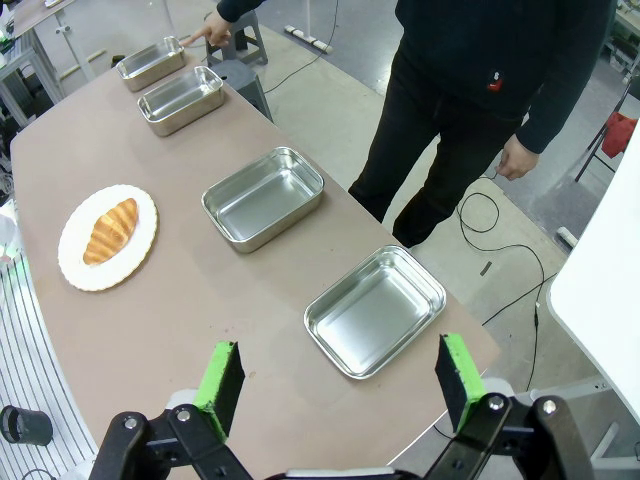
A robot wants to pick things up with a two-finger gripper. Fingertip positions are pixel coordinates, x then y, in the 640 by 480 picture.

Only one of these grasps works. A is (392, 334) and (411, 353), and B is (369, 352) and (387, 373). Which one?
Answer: A

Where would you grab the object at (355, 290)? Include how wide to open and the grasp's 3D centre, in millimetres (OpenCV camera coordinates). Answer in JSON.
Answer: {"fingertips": [[346, 262], [370, 296]], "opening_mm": 65, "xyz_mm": [56, 48, 537]}

